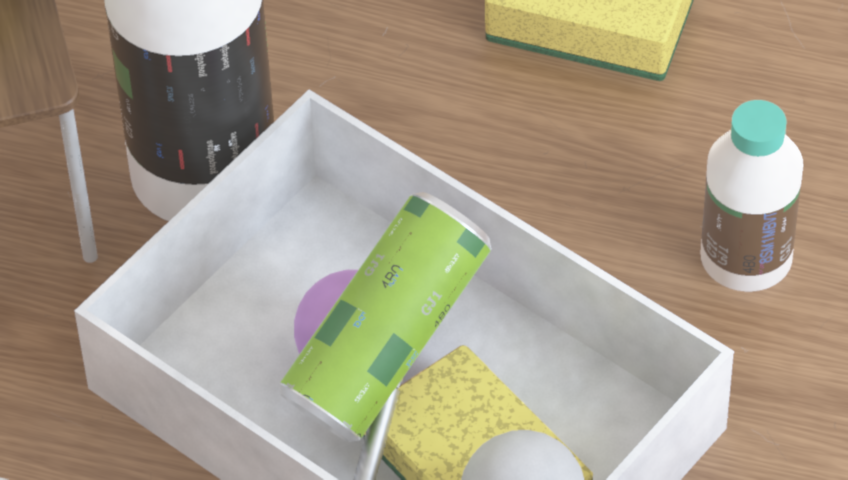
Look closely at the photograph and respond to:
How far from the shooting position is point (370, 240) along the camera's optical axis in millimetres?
1924

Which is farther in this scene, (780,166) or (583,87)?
(583,87)

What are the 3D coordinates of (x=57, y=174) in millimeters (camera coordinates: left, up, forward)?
(218, 39, 1962)

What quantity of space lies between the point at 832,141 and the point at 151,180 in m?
0.41

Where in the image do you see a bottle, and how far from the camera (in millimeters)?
[751, 200], 1832 millimeters

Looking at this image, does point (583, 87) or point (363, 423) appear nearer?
point (363, 423)

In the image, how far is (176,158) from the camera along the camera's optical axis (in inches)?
74.27

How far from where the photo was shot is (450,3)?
6.685 feet

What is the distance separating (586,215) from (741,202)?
0.423 ft

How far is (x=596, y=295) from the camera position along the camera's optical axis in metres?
1.83

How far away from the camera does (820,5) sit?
2030mm

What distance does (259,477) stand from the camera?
1.79 meters

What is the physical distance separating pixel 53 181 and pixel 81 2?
141 mm

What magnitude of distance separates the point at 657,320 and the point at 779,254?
0.367 ft

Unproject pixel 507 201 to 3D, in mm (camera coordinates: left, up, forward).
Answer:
(-49, 23, 1943)

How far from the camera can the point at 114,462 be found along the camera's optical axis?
1.84m

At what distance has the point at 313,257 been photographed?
1917 mm
